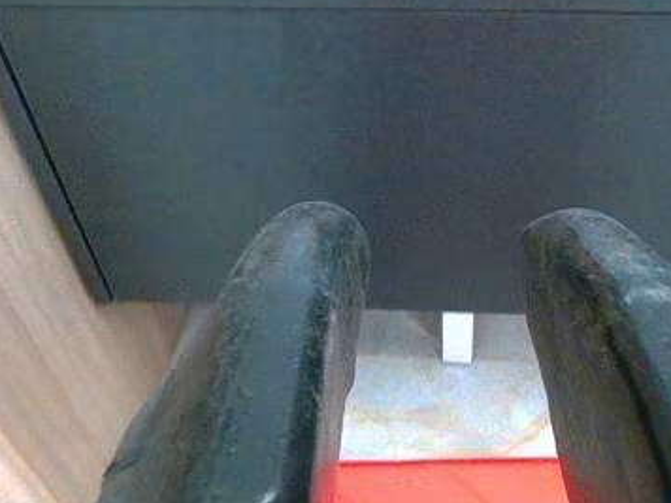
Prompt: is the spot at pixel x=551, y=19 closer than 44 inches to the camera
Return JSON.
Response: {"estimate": true}

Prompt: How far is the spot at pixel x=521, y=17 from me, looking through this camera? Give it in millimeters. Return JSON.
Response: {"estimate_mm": 523}

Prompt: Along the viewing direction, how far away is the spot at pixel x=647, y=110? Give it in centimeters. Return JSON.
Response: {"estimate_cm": 56.2}

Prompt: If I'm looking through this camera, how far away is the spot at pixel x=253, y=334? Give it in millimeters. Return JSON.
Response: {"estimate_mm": 67}

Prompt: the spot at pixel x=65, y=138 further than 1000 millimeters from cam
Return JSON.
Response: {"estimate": false}

